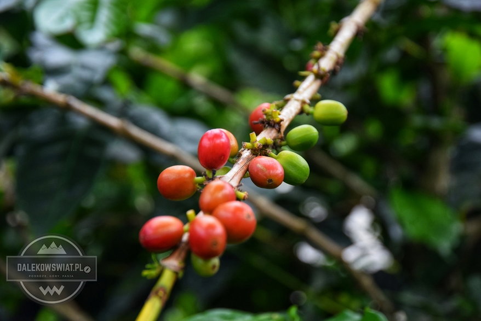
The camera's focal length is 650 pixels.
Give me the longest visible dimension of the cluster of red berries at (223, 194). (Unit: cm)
8.4
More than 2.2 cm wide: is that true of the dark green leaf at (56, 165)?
Yep.
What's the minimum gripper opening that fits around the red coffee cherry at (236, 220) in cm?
1.5
